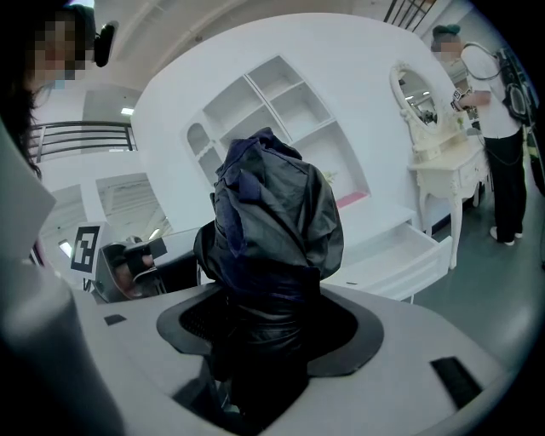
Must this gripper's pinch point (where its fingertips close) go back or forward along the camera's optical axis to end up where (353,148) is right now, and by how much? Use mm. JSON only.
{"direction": "forward", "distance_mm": 539}

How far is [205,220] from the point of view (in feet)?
4.40

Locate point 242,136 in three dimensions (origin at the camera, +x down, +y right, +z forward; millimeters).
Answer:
(-651, -235, 919)

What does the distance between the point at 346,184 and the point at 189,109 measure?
5.502ft

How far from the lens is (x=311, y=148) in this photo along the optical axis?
0.90m

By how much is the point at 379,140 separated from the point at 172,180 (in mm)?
1977

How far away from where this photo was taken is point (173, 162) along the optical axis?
1201mm

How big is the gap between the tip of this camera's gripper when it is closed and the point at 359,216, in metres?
0.84

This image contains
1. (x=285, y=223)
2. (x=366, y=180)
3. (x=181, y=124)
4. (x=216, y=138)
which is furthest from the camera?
(x=181, y=124)

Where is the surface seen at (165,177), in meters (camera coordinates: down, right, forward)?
(-0.501, -1.316, 1.297)

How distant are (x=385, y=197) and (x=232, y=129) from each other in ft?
3.69

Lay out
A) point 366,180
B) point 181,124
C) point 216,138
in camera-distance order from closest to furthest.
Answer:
point 366,180 → point 216,138 → point 181,124

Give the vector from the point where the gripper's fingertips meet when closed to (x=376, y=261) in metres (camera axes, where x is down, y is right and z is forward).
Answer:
(0.128, 0.447, 0.329)

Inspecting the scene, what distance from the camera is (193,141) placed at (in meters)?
0.84

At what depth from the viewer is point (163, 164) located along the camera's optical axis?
4.097 feet

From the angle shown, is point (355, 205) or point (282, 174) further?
point (355, 205)

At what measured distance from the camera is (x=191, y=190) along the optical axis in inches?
49.52

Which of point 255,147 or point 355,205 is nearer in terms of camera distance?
point 255,147

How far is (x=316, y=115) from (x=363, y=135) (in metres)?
0.39

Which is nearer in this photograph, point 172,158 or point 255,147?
point 255,147

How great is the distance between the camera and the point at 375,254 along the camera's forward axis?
0.47 meters

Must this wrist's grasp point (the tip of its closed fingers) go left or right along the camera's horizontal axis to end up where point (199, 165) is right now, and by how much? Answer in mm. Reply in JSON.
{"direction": "left", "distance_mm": 551}

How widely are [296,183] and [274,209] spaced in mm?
26

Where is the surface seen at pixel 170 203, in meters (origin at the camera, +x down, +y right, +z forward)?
(-0.178, -1.291, 1.400)

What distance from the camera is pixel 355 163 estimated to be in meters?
0.71

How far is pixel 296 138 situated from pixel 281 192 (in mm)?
790

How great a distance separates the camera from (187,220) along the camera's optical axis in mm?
1404
